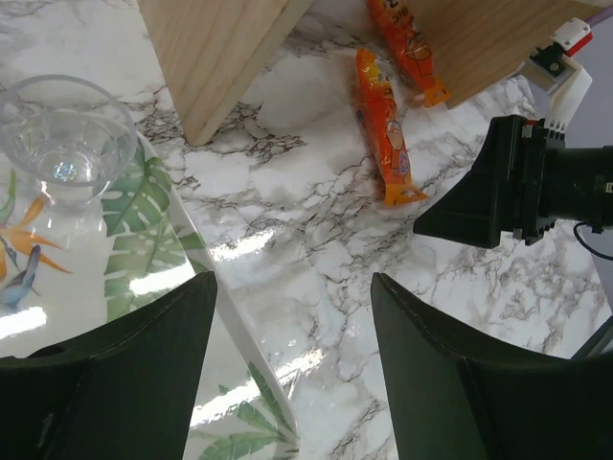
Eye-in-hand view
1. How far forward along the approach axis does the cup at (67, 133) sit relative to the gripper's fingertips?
13.4 cm.
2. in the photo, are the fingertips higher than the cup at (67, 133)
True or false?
False.
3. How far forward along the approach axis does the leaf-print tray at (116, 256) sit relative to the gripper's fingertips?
7.3 cm.
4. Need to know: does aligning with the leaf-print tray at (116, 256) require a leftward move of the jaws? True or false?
True.
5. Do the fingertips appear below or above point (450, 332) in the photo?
Above.
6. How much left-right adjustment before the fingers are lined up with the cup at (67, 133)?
15.9 cm left.
